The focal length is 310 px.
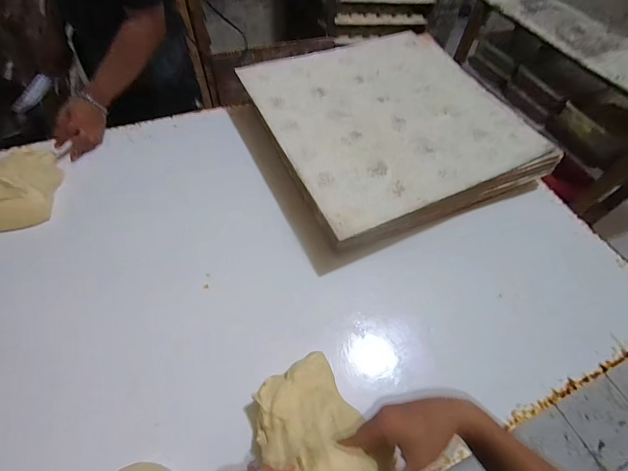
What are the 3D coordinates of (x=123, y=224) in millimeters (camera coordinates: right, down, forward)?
(-495, -29, 817)

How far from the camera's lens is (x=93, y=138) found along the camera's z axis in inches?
31.40

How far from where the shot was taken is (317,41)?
1.53 m

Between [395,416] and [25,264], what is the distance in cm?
82.7

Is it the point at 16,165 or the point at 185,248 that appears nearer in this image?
the point at 16,165

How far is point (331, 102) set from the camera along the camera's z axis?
774 mm

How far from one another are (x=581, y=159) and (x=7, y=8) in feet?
7.81

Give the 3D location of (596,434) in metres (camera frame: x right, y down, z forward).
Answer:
(1.071, 0.756, 1.193)

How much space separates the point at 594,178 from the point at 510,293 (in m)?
1.01

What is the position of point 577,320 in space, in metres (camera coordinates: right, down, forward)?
(0.527, 0.170, 0.630)

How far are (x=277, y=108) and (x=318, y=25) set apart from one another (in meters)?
1.08

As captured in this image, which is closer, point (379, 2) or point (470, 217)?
point (470, 217)

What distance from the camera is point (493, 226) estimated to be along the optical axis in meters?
0.74

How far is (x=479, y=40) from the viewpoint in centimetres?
158.1

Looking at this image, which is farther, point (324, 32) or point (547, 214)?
point (324, 32)

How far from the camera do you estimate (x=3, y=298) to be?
680 mm

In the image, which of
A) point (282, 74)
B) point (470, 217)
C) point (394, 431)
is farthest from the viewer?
point (282, 74)

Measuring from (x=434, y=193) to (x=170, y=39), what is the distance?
33.22 inches

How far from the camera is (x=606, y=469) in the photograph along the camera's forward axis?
44.70 inches

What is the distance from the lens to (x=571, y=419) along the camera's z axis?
4.021ft

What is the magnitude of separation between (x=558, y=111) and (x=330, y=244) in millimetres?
1287

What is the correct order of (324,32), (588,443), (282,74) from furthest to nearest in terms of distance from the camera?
(324,32) > (588,443) > (282,74)

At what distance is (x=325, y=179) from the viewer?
2.126ft
